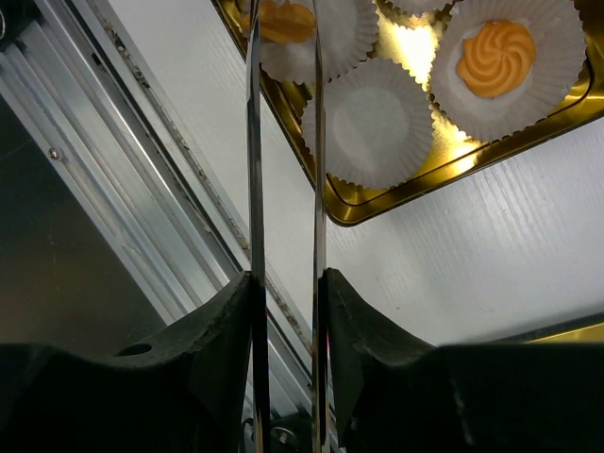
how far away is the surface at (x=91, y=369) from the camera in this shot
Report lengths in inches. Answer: 1.4 in
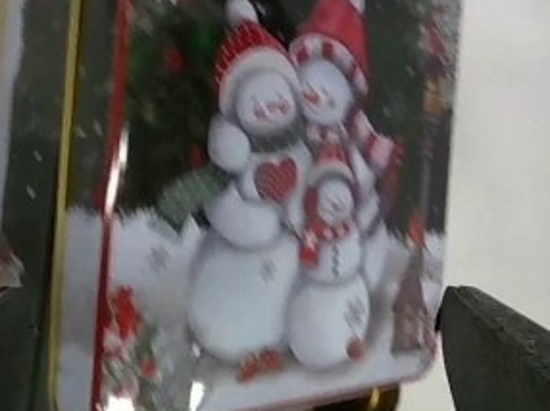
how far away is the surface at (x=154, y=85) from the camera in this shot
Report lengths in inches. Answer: 7.7 in
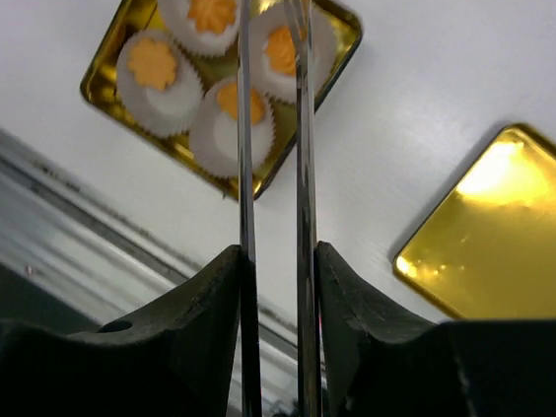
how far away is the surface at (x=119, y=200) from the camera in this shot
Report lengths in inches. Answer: 15.3 in
